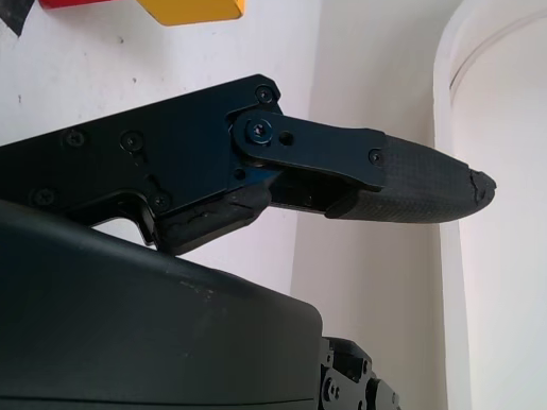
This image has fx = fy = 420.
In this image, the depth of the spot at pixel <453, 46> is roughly 90 centimetres.
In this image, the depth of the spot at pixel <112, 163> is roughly 8 centimetres.
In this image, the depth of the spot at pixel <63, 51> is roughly 22 centimetres.
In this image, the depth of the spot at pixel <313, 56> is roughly 88 centimetres.
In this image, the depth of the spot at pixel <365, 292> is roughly 76 centimetres.
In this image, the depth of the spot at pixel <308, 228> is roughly 82 centimetres.
